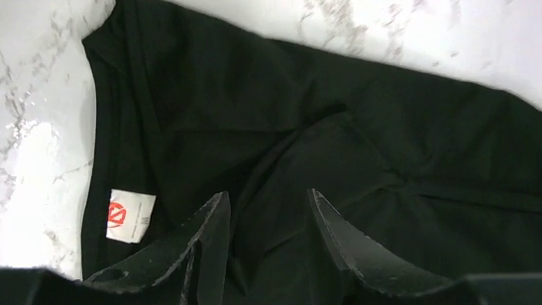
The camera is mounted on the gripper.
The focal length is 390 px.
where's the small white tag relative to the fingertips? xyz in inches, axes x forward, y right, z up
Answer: (3.2, -3.2, -0.5)
